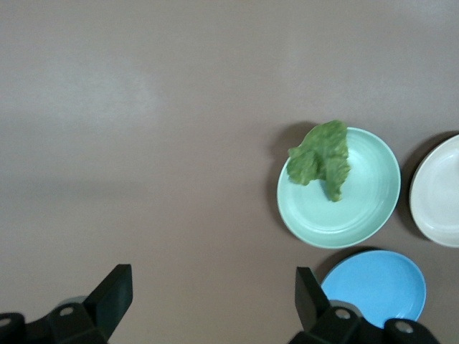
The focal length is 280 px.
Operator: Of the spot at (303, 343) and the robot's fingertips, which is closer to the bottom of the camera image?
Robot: the spot at (303, 343)
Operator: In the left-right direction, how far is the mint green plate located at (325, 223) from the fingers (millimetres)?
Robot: right: 167 mm
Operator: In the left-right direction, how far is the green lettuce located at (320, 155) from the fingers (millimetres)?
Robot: right: 146 mm
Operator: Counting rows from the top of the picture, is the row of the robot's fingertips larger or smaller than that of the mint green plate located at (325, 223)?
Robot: larger
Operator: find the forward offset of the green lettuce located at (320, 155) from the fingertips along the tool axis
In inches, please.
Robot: 10.5 in
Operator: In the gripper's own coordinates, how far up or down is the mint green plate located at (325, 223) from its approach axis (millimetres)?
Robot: down: 46 mm
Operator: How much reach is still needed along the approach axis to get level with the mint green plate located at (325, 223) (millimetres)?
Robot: 298 mm
